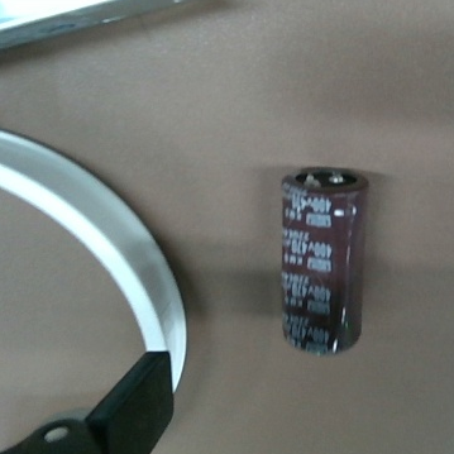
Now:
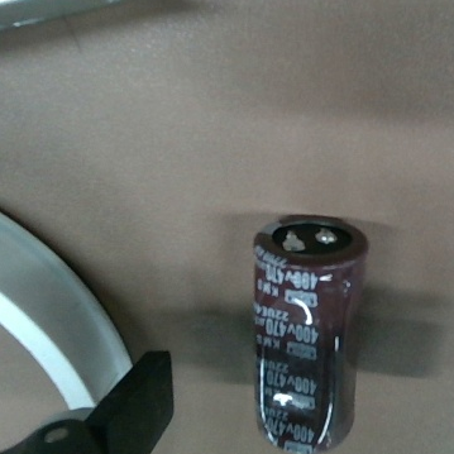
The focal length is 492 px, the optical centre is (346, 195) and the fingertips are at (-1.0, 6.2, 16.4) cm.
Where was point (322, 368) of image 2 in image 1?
[335, 278]
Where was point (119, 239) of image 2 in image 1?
[174, 187]
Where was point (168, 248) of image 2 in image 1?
[214, 195]
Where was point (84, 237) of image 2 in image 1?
[146, 186]
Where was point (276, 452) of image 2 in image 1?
[300, 357]
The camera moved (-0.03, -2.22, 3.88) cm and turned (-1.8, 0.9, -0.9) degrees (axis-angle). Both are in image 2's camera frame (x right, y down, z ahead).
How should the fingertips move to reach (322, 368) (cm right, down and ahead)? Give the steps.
In image 1: (335, 278)
Lens distortion: small
Without the rotation = (335, 278) rotated by (1.8, -0.9, 0.9) degrees = (326, 262)
Shift in y = 262 − 368 = -106 px
Pixels from centre = 262 − 195 = 67 px
Depth = (focal length × move down − pixels from centre × move ahead) ÷ shift = (492 × (-2.22) − 67 × 3.88) ÷ (-106) = (-1092.24 − 259.96) ÷ (-106) = -1352.2 ÷ (-106) = 12.8 cm
Right of the camera = (x − centre x) × depth ÷ focal length = (322 − 346) × 12.8 ÷ 492 = -0.6 cm
Down from the camera = (y − centre y) × depth ÷ focal length = (368 − 195) × 12.8 ÷ 492 = 4.5 cm
Offset = (right, down, depth) − fingertips = (-0.6, 4.5, 12.8) − (-1.0, 6.2, 16.4) = (0.4, -1.7, -3.6) cm
Between the fingers? no
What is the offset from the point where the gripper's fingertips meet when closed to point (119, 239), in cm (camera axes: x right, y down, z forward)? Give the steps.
In image 1: (174, 187)
Lens distortion: small
Without the rotation = (174, 187) rotated by (1.8, -0.9, 0.9) degrees = (165, 169)
Shift in y = 169 − 239 = -70 px
Pixels from centre = 169 − 195 = -26 px
Depth = (focal length × move down − pixels from centre × move ahead) ÷ shift = (492 × (-2.22) − (-26) × 3.88) ÷ (-70) = (-1092.24 − (-100.88)) ÷ (-70) = -991.36 ÷ (-70) = 14.2 cm
Right of the camera = (x − centre x) × depth ÷ focal length = (119 − 346) × 14.2 ÷ 492 = -6.6 cm
Down from the camera = (y − centre y) × depth ÷ focal length = (239 − 195) × 14.2 ÷ 492 = 1.3 cm
Offset = (right, down, depth) − fingertips = (-6.6, 1.3, 14.2) − (-1.0, 6.2, 16.4) = (-5.6, -4.9, -2.2) cm
Between the fingers? no
